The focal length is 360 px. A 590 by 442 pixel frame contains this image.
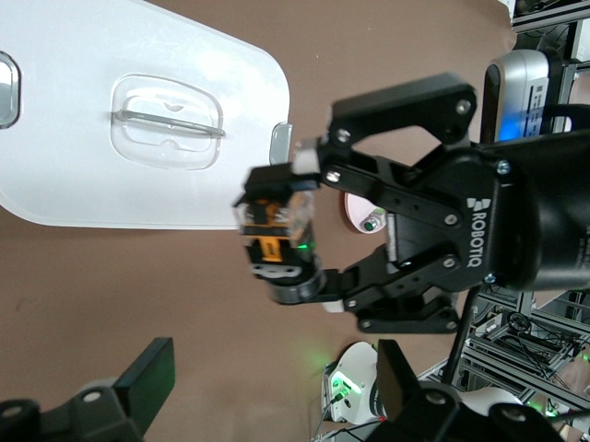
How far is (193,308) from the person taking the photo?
0.627 meters

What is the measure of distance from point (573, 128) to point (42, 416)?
277 millimetres

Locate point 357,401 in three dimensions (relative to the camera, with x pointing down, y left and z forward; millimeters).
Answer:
(415, -139, 831)

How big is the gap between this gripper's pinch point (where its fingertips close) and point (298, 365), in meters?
0.704

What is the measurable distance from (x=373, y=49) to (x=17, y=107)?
2.241 feet

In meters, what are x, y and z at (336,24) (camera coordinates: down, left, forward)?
(-0.396, -0.075, 0.700)

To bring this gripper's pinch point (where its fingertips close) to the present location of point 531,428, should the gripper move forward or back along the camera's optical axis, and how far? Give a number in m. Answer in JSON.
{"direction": "back", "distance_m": 0.073}

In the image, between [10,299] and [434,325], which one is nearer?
[434,325]

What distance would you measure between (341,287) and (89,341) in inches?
18.88

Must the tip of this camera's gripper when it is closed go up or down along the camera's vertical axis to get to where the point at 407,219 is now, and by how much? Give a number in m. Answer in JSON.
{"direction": "up", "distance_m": 0.065}

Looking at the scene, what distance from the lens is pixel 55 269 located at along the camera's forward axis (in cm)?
48.7

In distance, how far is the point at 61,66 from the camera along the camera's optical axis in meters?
0.327

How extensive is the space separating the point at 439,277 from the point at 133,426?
15.8cm

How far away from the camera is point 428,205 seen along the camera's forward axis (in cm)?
17.3

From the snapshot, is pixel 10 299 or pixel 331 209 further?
pixel 331 209

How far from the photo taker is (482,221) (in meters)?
0.174

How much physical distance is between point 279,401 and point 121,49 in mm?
742

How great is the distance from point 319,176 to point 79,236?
44.8 centimetres

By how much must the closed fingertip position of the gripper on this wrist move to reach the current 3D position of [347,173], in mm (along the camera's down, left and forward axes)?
(-88, -35, 14)

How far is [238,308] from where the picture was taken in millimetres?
687

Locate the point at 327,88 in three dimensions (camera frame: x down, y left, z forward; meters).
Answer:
(-0.274, -0.060, 0.718)

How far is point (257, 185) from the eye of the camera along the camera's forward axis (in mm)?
190

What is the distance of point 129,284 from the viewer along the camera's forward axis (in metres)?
0.552

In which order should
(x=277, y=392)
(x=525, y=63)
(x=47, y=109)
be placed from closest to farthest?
(x=525, y=63) < (x=47, y=109) < (x=277, y=392)

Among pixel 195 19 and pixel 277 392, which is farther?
pixel 277 392

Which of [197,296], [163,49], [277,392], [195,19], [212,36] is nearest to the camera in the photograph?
[163,49]

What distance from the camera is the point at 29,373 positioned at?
49.0 centimetres
